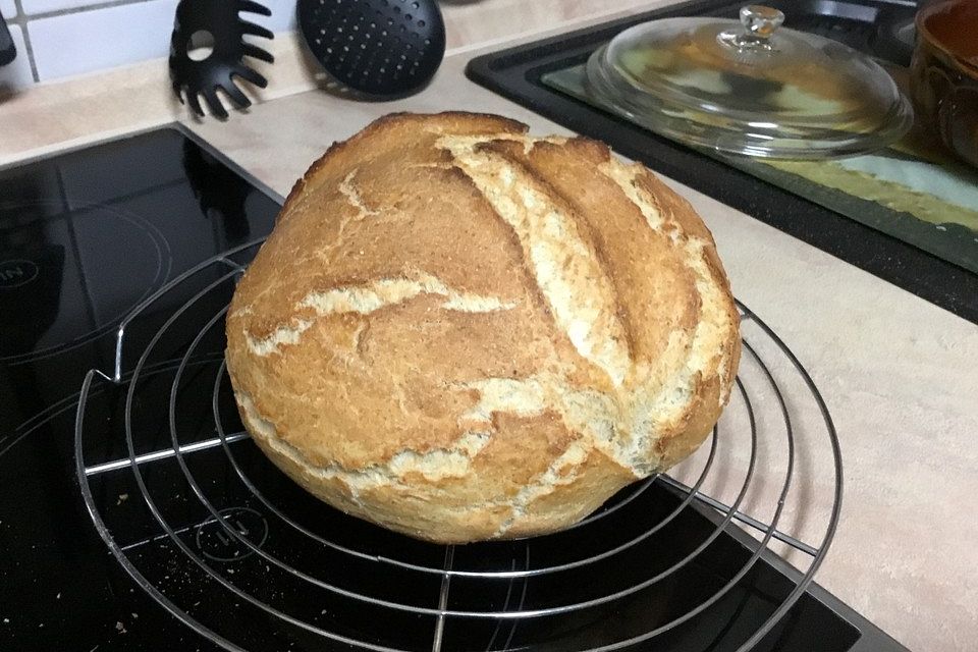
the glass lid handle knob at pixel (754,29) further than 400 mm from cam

Yes

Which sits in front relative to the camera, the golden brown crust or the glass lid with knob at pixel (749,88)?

The golden brown crust

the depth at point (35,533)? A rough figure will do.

Roughly 522 mm

